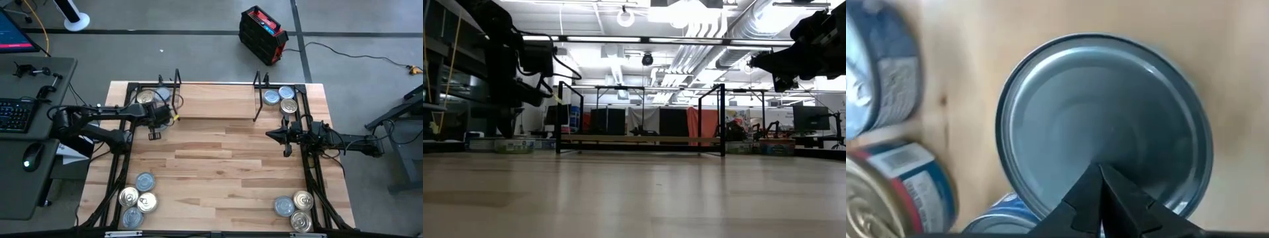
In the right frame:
Depth of the plain silver-blue tin at (1102, 125) from the viewer? (Unit: cm)
~10.4 cm

Estimate how far from the lens the gold-lidded tin at (860, 218) is. (Unit: cm)
~15.7 cm

The blue-labelled tin at (1000, 218) — depth? (Unit: cm)
~12.5 cm

Which would the camera see as farther away: the point at (949, 154) or the point at (1240, 215)?
The point at (949, 154)

How far from the camera would you say the point at (985, 53) is? (Unit: cm)
~12.9 cm

Which one is less deep in the scene, the point at (952, 66) or the point at (1059, 123)?
The point at (1059, 123)

